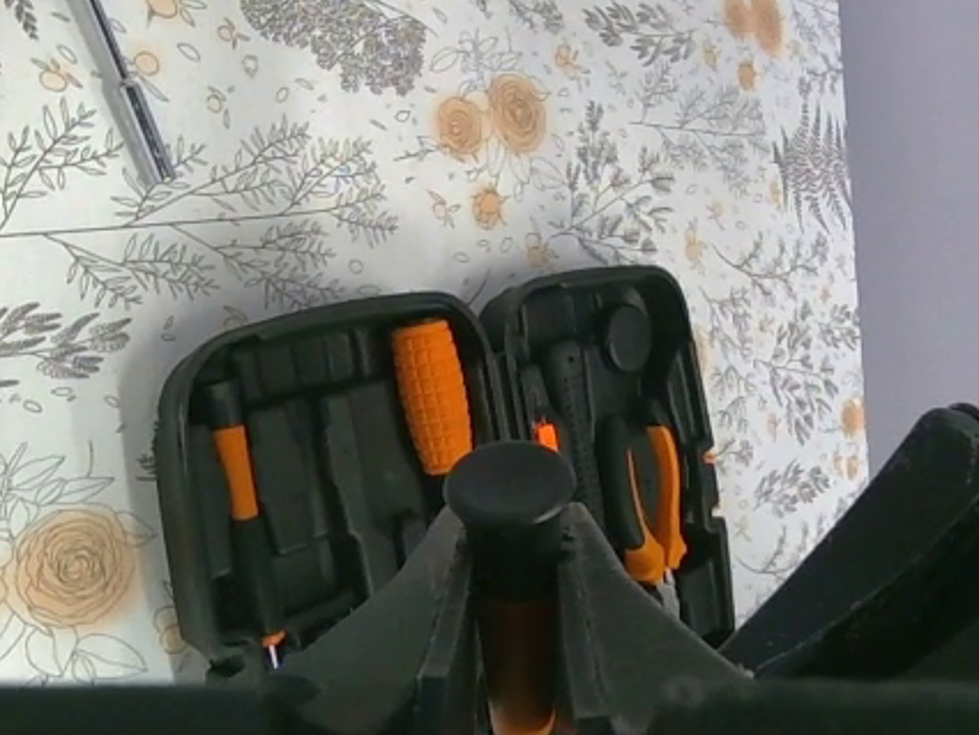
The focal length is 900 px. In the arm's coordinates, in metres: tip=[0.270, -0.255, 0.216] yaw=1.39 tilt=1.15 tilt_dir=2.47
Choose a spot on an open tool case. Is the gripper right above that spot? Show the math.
Open tool case: at (330, 422)
Where the gripper would land: (66, 492)
Offset right in the picture ≈ 0.084 m
Offset up in the picture ≈ 0.024 m
Picture right, in the arm's axes = (cos(yaw), sin(yaw)) = (cos(1.39), sin(1.39)) = (0.180, 0.984)
Picture up, in the arm's axes = (-sin(yaw), cos(yaw)) = (-0.984, 0.180)
Move = offset right × picture right + offset up × picture up = 0.084 × (0.180, 0.984) + 0.024 × (-0.984, 0.180) = (-0.008, 0.087) m
Goal = tip + move = (0.270, -0.255) + (-0.008, 0.087) = (0.262, -0.168) m
Length of the move = √((-0.008)² + 0.087²) = 0.087 m
Lined up (within 0.02 m)? 0.087 ≥ 0.02, so no
